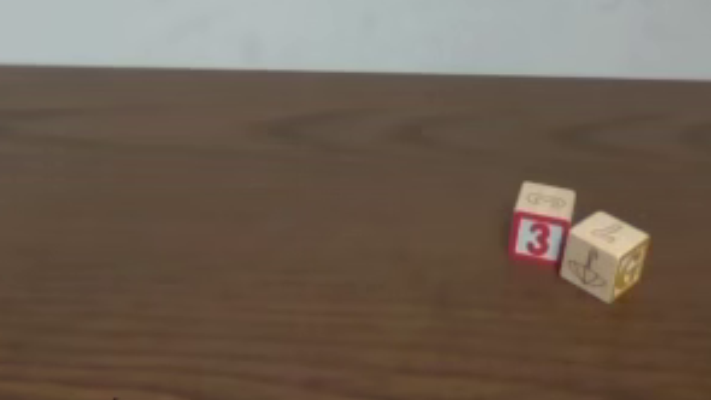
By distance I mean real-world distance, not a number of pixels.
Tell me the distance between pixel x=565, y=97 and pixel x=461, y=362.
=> About 30.3 centimetres.
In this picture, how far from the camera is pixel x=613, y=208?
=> Around 45.6 centimetres.
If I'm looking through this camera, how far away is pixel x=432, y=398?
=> Estimated at 33.0 centimetres.
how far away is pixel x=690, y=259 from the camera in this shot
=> Close to 41.2 centimetres.
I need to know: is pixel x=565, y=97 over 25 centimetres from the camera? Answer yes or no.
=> Yes
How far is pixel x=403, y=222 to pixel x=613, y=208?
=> About 12.8 centimetres.
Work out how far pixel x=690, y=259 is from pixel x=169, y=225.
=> I'd say 28.4 centimetres.
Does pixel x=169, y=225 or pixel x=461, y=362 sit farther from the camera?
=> Pixel x=169, y=225 is farther.
